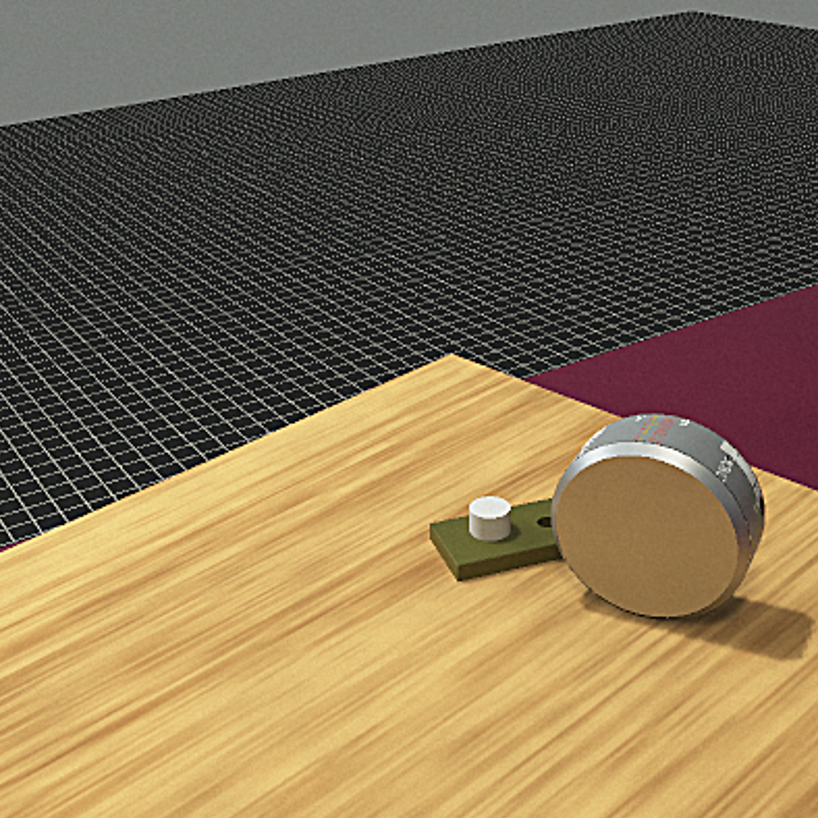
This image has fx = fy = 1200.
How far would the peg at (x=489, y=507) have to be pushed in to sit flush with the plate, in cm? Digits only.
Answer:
1.3
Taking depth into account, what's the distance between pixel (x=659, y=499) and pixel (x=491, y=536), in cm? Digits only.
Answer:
10.0
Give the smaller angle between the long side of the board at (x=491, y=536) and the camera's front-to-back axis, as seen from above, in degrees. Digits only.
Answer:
73
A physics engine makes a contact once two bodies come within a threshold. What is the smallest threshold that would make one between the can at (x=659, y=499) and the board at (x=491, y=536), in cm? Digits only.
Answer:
1.3
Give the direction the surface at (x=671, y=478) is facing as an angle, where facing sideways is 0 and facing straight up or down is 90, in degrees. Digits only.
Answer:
0
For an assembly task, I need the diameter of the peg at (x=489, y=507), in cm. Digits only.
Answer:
1.9
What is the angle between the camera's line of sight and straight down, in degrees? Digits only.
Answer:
63
